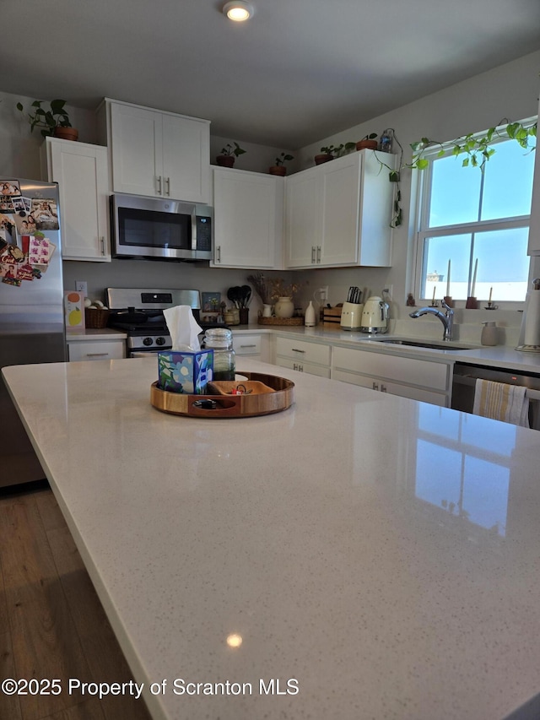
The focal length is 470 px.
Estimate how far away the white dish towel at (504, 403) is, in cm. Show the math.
Endpoints: (474, 398), (528, 408)
Physical size ≈ 24.3 cm
Size in the image = sqrt((528 - 474)^2 + (408 - 398)^2) = 55 px
Distance from the camera = focal length * physical size / size in the image = 470 * 24.3 / 55 = 207.7 cm
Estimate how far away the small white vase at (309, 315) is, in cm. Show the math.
Endpoints: (310, 300), (310, 327)
Physical size ≈ 23.0 cm
Size in the image = 327 - 300 = 27 px
Distance from the camera = focal length * physical size / size in the image = 470 * 23.0 / 27 = 400.4 cm
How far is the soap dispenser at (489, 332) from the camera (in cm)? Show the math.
Endpoints: (489, 321), (489, 346)
Physical size ≈ 14.8 cm
Size in the image = 346 - 321 = 25 px
Distance from the camera = focal length * physical size / size in the image = 470 * 14.8 / 25 = 278.2 cm
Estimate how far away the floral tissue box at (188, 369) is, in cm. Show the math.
Endpoints: (157, 371), (213, 371)
Physical size ≈ 14.2 cm
Size in the image = 213 - 157 = 56 px
Distance from the camera = focal length * physical size / size in the image = 470 * 14.2 / 56 = 119.2 cm
